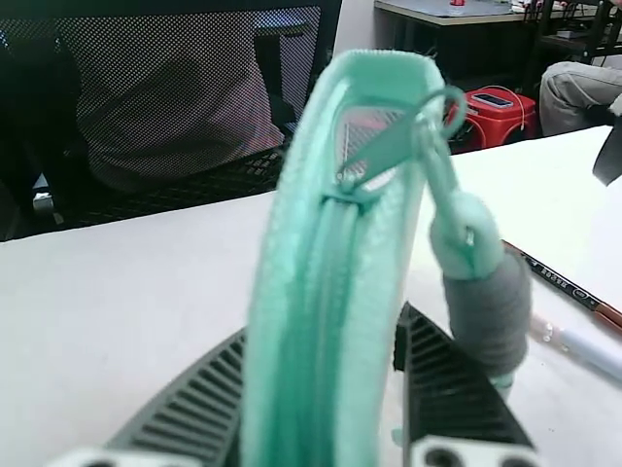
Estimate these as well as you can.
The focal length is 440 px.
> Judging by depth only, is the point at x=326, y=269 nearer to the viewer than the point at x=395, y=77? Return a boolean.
True
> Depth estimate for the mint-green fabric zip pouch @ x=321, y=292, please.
4.1 inches.
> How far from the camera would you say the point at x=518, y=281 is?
3.9 inches.
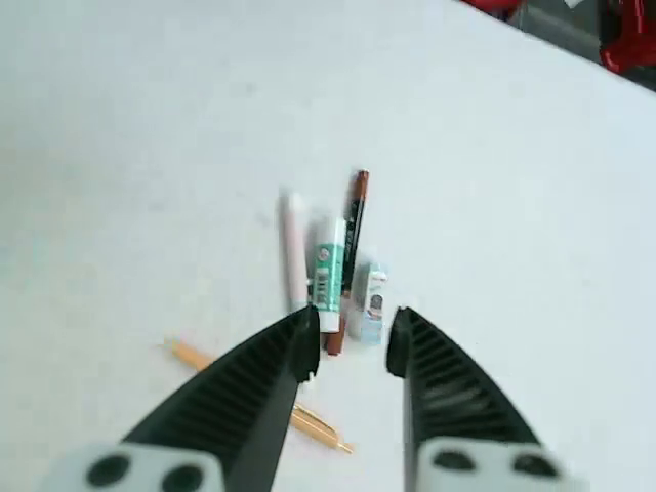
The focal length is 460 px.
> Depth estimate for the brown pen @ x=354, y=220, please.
15.3 inches.
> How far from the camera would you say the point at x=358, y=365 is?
14.6 inches.
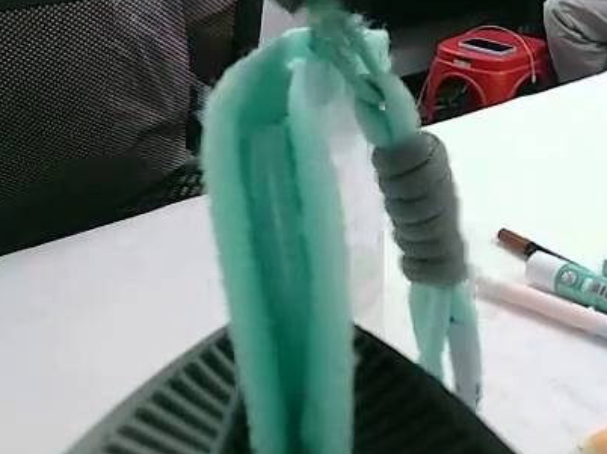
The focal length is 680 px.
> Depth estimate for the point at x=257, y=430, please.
4.1 inches.
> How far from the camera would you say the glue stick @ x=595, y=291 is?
16.0 inches.
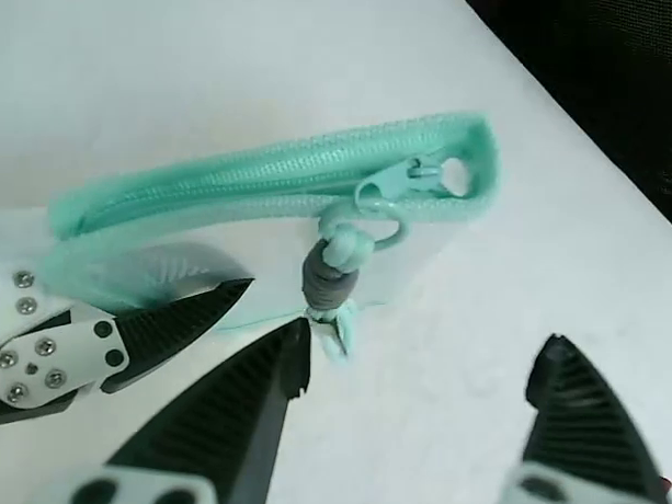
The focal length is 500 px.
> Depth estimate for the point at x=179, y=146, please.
14.3 inches.
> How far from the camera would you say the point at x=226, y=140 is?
14.7 inches.
